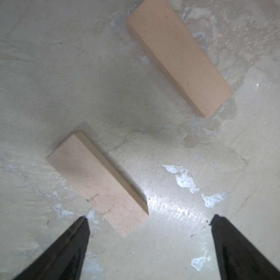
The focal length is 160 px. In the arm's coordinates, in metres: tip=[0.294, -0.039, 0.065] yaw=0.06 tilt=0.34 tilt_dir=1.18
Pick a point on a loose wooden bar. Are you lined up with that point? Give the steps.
Loose wooden bar: pixel (96, 184)
Going straight down, the gripper lands at: (148, 185)
Gap right in the image: about -0.042 m
Gap up in the image: about 0.011 m
Image right, in the arm's axes = (cos(yaw), sin(yaw)) = (cos(0.06), sin(0.06)) = (0.998, 0.060)
Image up, in the arm's axes = (-sin(yaw), cos(yaw)) = (-0.060, 0.998)
Move = gap right * image right + gap up * image up = -0.042 * (0.998, 0.060) + 0.011 * (-0.060, 0.998) = (-0.043, 0.008) m
New position = tip + move = (0.294, -0.039) + (-0.043, 0.008) = (0.251, -0.031) m
Distance to move = sqrt((-0.043)^2 + 0.008^2) = 0.044 m
Lined up (within 0.02 m)? 0.044 >= 0.02, so no
